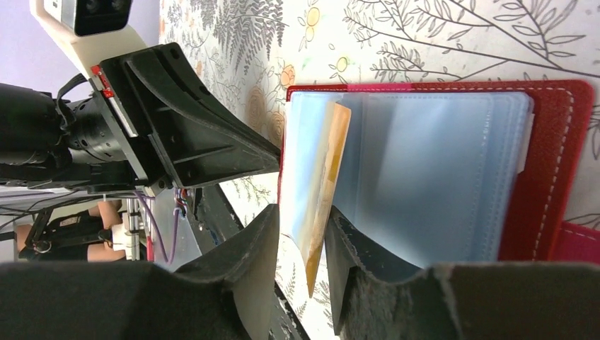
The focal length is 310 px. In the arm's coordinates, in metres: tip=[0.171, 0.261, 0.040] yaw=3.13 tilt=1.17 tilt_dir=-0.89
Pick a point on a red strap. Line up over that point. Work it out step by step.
Red strap: pixel (578, 240)
Where the gripper would land: (346, 204)
Offset right in the image ~ 0.096 m
Offset up in the image ~ 0.003 m
Image right, in the arm's axes = (cos(yaw), sin(yaw)) = (cos(3.13), sin(3.13)) = (-1.000, 0.012)
Image up, in the arm's axes = (-sin(yaw), cos(yaw)) = (-0.012, -1.000)
Move = offset right * image right + offset up * image up = 0.096 * (-1.000, 0.012) + 0.003 * (-0.012, -1.000) = (-0.096, -0.002) m
Goal = tip + move = (0.171, 0.261) + (-0.096, -0.002) = (0.075, 0.259) m
Distance to move = sqrt((-0.096)**2 + (-0.002)**2) = 0.096 m
Lined up to begin with (within 0.02 m)? 0.096 >= 0.02, so no
